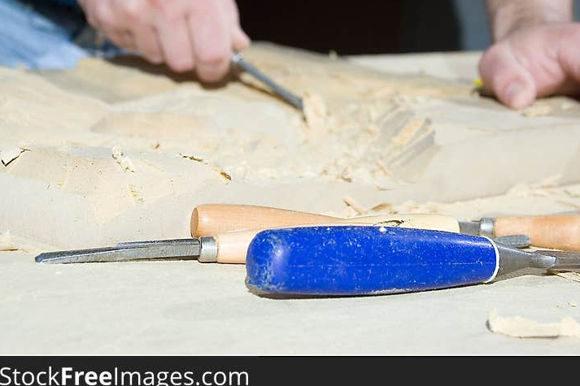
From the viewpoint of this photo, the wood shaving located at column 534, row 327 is 599 millimeters away.
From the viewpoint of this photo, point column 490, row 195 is 812 millimeters away.
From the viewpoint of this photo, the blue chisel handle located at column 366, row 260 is 607 millimeters away.
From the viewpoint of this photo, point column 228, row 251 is 653 millimeters away.
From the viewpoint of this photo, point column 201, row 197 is 700 millimeters away.
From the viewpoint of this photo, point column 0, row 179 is 689 millimeters away.
